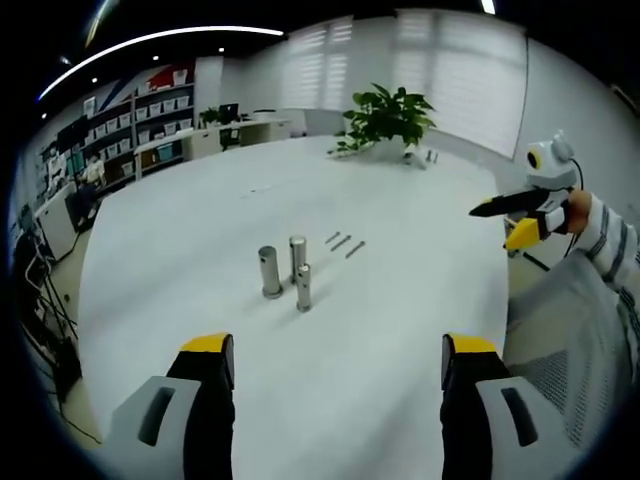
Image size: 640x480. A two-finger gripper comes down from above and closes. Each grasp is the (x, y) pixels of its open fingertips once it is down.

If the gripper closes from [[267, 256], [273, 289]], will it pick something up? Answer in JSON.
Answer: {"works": true}

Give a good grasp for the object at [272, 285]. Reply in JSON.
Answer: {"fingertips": [[252, 274], [287, 269]]}

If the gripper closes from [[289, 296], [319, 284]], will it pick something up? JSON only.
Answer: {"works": true}

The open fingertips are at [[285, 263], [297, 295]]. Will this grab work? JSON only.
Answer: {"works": false, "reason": "blocked"}

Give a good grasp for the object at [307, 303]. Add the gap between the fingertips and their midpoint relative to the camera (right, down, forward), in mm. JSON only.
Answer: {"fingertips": [[289, 285], [318, 293]], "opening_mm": 33, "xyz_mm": [-32, 47, 220]}

